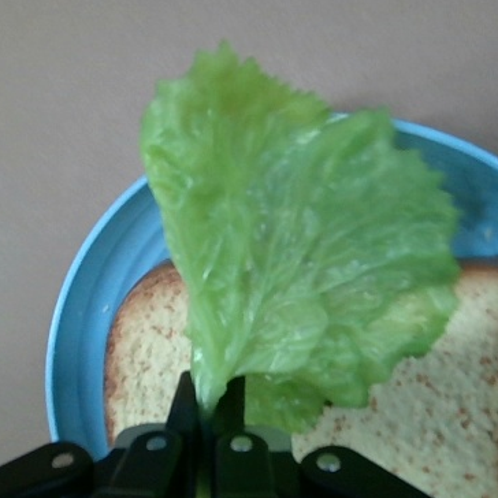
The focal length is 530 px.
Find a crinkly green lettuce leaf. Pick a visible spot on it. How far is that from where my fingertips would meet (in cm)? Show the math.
Where the fingertips would meet: pixel (214, 405), depth: about 16.4 cm
Crinkly green lettuce leaf: pixel (308, 227), depth: about 13.6 cm
Forward = object depth - fingertip depth = 13.6 - 16.4 = -2.8 cm
Right of the fingertips: about 2.6 cm
Down from the fingertips: about -5.6 cm
Straight-line distance = sqrt(forward^2 + right^2 + down^2) = sqrt((-2.8)^2 + 2.6^2 + (-5.6)^2) = 6.8 cm
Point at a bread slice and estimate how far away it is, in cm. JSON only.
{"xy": [445, 423], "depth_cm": 15.7}
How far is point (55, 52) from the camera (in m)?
0.214
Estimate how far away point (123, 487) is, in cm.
9.9
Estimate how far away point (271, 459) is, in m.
0.115
